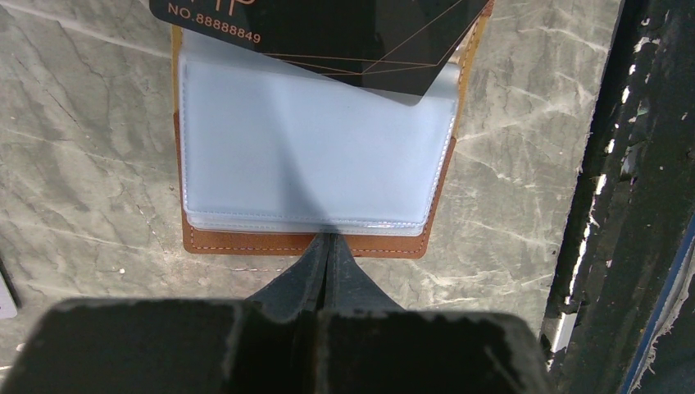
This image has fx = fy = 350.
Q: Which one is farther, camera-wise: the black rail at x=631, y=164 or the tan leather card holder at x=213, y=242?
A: The black rail
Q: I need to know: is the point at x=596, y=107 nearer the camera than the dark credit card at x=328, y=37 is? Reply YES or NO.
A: NO
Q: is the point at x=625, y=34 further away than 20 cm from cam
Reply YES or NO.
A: NO
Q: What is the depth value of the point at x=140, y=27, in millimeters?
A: 113 mm
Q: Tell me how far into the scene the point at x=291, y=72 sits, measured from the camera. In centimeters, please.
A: 11.2 cm
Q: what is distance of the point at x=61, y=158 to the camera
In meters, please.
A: 0.125 m
